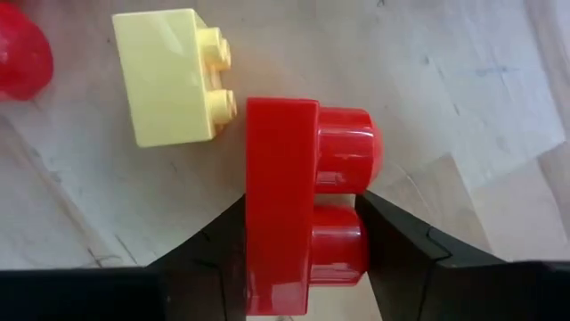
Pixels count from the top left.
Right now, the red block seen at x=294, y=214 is 3 cm from the gripper tips.
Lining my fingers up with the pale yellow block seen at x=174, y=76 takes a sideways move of 4 cm to the left.
